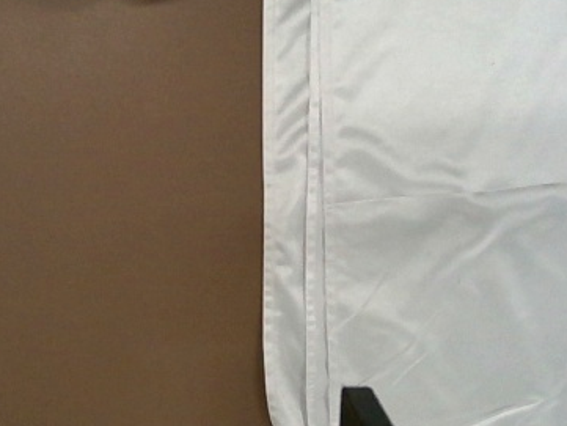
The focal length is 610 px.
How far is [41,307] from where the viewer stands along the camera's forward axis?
23.48 inches

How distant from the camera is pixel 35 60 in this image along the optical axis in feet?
1.783

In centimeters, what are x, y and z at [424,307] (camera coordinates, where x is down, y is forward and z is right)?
(9.3, 63.8, 13.9)

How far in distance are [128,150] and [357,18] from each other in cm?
24.8

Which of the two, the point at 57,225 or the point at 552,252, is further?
the point at 552,252

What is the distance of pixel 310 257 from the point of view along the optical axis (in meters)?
0.612

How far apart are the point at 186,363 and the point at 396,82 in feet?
1.141

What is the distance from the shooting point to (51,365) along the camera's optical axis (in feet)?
2.005

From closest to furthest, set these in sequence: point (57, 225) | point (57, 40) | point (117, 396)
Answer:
point (57, 40) < point (57, 225) < point (117, 396)

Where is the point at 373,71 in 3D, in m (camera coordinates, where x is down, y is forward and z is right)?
(-0.133, 0.579, 0.082)

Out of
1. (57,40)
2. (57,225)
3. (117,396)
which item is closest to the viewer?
(57,40)

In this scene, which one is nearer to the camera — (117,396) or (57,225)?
(57,225)

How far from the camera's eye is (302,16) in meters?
0.561

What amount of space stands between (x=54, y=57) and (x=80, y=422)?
1.236ft

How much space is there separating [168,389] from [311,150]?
0.286 metres

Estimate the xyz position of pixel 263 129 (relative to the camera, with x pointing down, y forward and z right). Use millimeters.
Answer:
(-80, 582, -20)

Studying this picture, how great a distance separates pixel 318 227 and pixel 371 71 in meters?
0.156

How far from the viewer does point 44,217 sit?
57.7 centimetres

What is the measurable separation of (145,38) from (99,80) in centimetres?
5.9

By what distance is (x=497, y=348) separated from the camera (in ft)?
2.153

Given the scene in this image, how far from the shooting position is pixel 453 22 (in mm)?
578

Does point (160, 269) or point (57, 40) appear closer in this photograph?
point (57, 40)

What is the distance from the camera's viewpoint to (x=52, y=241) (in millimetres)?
583
